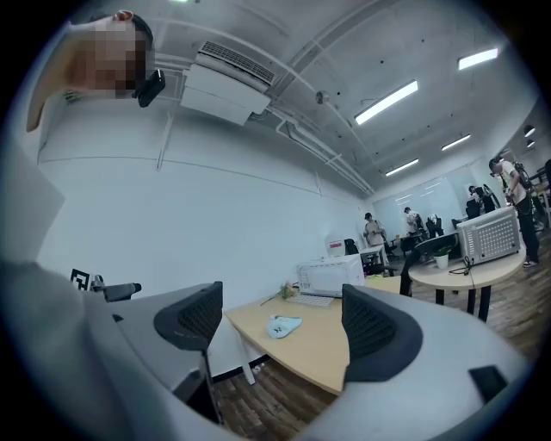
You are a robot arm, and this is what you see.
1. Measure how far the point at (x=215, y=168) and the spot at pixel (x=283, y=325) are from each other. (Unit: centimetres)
153
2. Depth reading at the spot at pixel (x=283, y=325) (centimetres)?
50
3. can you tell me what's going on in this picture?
a fisheye view from a gripper with two dark jaws shows an office with a wooden desk holding a light blue item, a round table, a white wall, and several people standing in the background.
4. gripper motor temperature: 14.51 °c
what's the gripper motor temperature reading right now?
14.51 °c
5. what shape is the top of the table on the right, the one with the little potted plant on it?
it's round.
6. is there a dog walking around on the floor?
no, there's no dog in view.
